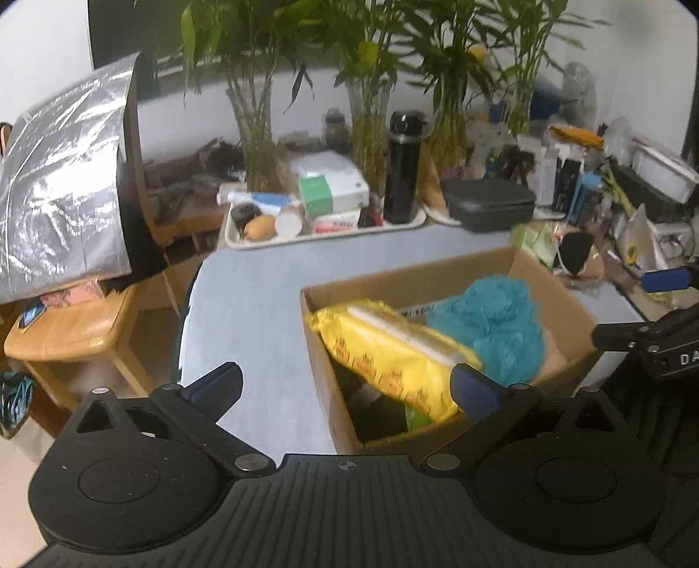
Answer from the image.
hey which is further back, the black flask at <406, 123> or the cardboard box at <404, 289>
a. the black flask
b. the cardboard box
a

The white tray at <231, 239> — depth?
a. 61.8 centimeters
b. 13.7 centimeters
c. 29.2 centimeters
a

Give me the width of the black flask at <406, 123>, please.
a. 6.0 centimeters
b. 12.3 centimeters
a

